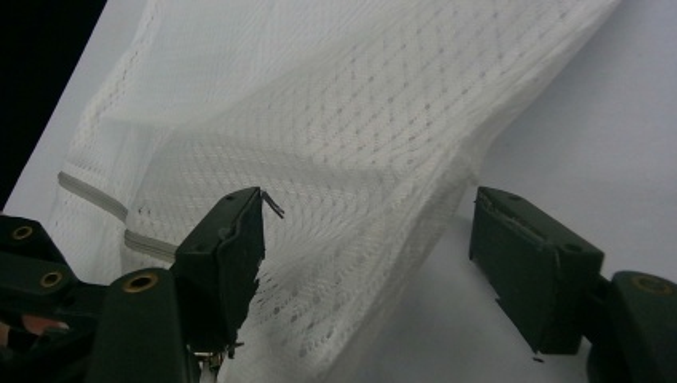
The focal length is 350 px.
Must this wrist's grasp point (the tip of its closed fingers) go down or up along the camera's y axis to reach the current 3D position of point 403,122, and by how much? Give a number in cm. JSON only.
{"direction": "up", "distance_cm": 3.5}

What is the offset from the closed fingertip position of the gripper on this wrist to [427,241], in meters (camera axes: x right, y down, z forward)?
(0.020, 0.010, 0.000)

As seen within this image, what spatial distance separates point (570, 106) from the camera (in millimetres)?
118

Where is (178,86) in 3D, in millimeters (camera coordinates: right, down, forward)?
(-122, -80, 265)

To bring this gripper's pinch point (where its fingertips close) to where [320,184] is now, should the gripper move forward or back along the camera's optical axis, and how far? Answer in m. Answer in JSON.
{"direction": "forward", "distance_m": 0.053}

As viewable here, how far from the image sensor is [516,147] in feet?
0.389

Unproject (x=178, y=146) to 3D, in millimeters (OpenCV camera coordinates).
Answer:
(-107, -30, 231)

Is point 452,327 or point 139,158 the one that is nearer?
point 452,327

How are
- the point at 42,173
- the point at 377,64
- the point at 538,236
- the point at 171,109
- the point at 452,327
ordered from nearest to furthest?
1. the point at 538,236
2. the point at 452,327
3. the point at 377,64
4. the point at 171,109
5. the point at 42,173

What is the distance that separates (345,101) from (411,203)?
0.075 meters

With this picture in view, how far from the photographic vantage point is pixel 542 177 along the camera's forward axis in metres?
0.117

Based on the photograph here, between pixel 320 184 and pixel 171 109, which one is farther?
pixel 171 109

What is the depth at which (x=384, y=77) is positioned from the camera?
16.0 cm

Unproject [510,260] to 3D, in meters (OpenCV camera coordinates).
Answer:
(0.041, 0.016, 0.081)

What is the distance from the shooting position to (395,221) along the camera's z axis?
0.377 feet

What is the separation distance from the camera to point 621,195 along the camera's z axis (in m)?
0.104

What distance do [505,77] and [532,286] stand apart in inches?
2.72

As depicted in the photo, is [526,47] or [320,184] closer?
[526,47]

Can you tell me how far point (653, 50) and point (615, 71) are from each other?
0.011 meters

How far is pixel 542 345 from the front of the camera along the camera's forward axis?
0.071m

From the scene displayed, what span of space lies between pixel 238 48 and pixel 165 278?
0.204 meters

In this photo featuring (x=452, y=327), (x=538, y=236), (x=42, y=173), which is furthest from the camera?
(x=42, y=173)

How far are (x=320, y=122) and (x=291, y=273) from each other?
0.241 feet

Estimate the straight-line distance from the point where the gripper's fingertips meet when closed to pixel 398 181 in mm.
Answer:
25

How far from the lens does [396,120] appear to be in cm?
14.8

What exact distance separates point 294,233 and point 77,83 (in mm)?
378

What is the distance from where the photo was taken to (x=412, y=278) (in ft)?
0.375
